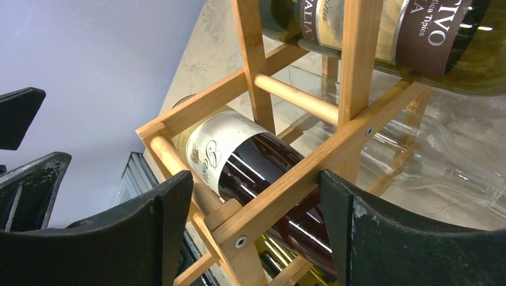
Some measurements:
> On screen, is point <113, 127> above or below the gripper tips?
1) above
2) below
1) above
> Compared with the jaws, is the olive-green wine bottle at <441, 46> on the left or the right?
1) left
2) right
2) right
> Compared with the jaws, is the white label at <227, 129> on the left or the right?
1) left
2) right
1) left
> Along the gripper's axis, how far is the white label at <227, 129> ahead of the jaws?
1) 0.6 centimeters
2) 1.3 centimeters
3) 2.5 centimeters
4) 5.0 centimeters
4) 5.0 centimeters
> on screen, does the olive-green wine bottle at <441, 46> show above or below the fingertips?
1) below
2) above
2) above
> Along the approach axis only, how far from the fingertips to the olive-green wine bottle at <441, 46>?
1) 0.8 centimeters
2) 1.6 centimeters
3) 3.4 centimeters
3) 3.4 centimeters
